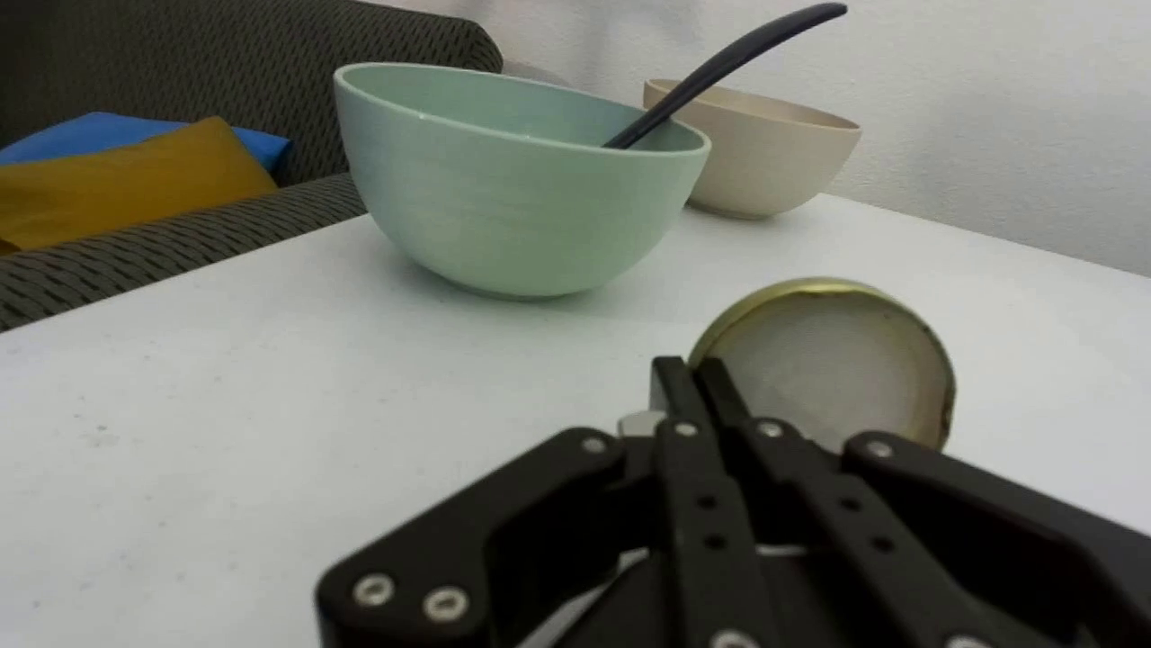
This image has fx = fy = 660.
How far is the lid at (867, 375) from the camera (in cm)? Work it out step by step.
True size ≈ 6.8 cm
Opposite edges: (724, 311), (952, 414)
Size in the image = √((952 - 724)² + (414 - 311)²) = 250 px
Distance from the camera = focal length · true size / size in the image = 660 · 6.8 / 250 = 18.0 cm
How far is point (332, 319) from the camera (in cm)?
22.7
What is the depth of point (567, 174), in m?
0.204
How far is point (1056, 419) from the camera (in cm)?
26.8
